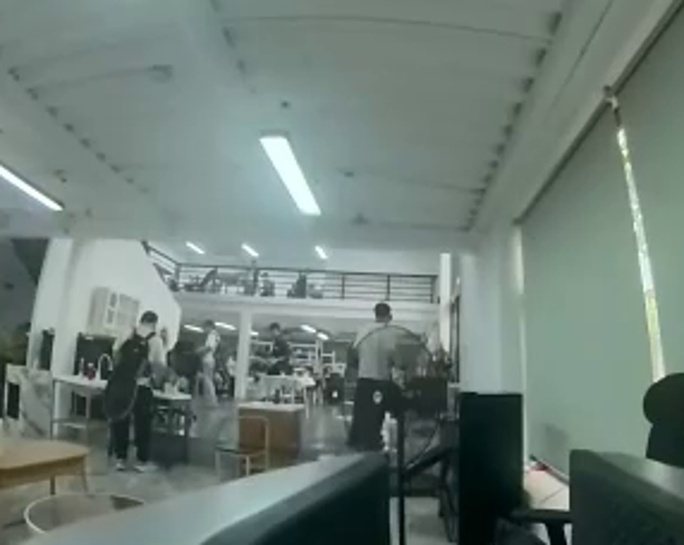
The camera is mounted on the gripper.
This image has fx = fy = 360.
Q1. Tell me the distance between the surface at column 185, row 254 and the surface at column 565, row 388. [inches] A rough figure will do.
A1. 219 inches

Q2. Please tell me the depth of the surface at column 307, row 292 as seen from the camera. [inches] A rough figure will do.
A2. 199 inches

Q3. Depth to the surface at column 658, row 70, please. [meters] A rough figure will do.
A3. 1.09 meters

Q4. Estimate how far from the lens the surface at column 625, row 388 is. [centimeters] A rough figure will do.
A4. 129 centimeters

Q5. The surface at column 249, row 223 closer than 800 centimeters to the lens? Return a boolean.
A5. true

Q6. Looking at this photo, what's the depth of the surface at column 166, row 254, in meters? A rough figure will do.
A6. 6.14 meters

